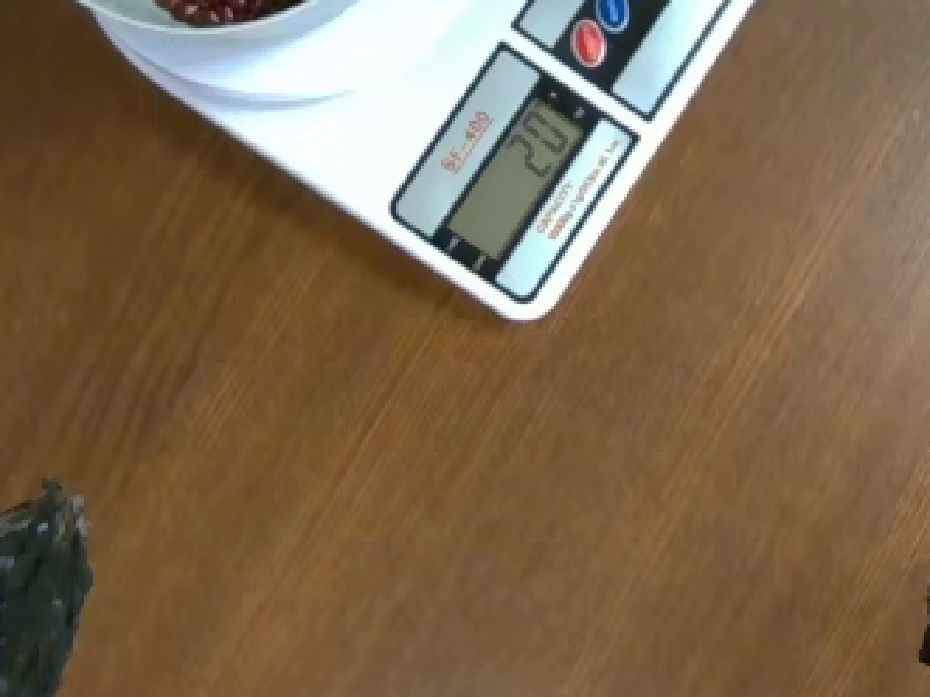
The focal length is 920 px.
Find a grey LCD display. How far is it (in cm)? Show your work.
Pixel: (538, 144)
Edge pixels: (470, 244), (559, 114)
Size in the image = sqrt((559 - 470)^2 + (244 - 114)^2) = 158 px
True size ≈ 5.2 cm
Depth = focal length * true size / size in the image = 920 * 5.2 / 158 = 30.3 cm
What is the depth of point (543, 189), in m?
0.299
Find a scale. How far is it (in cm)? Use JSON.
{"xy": [470, 111], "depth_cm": 29.7}
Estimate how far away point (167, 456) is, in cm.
30.6
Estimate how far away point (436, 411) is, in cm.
30.8
